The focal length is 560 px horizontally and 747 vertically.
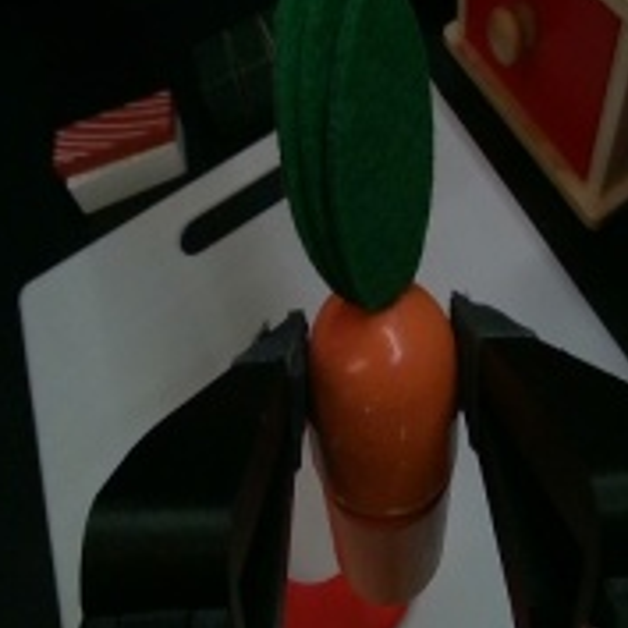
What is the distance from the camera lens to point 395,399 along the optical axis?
118 mm

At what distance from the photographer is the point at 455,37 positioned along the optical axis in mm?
358

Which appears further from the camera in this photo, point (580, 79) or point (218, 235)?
point (218, 235)

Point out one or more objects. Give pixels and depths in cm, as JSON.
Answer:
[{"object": "white cutting board", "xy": [147, 310], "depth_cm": 33.6}, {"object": "carrot", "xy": [384, 423], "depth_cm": 12.0}]

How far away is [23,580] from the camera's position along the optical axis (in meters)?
0.276

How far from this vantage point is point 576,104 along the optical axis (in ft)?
0.912

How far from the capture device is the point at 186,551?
74 mm

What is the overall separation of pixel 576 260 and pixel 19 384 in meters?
0.315

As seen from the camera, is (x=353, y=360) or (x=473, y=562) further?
(x=473, y=562)

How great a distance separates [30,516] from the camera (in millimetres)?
290

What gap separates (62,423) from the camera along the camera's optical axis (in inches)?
12.29

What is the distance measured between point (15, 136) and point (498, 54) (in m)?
0.372

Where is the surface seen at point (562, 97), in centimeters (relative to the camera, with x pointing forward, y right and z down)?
(28.6, 13.4, -8.7)

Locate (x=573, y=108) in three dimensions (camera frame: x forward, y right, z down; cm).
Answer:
(28.1, 13.7, -8.2)

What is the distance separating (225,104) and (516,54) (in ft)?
0.632

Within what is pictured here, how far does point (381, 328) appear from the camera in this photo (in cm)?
12.0

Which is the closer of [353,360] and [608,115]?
[353,360]

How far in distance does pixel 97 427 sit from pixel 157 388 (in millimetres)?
34
